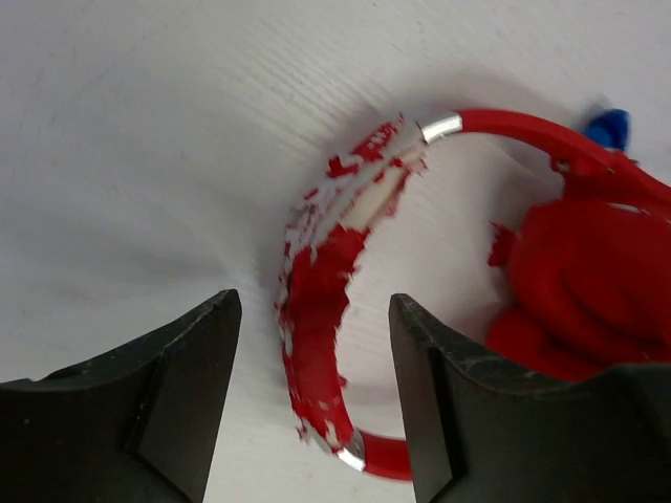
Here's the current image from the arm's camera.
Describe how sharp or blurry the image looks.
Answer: Slightly soft and blurry
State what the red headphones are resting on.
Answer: The red headphones are resting on a plain, pale surface.
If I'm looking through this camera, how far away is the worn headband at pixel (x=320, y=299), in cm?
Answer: 14.4 cm
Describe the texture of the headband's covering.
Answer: The red covering is cracked and peeling in ragged flakes, showing paler material underneath.
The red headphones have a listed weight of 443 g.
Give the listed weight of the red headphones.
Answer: 443 g
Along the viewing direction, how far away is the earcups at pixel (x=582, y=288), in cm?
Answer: 17.1 cm
